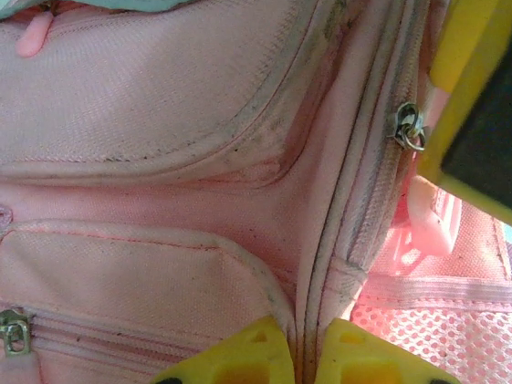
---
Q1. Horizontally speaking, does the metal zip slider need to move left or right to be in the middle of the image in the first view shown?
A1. right

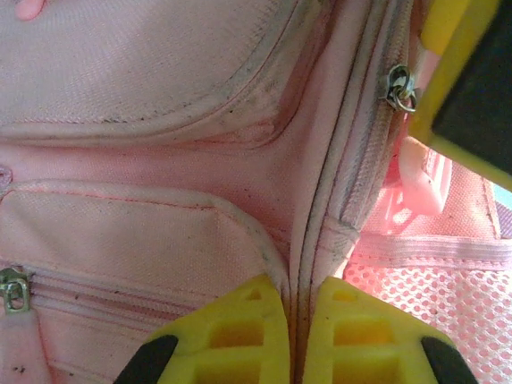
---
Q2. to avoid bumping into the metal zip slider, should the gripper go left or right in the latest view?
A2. right

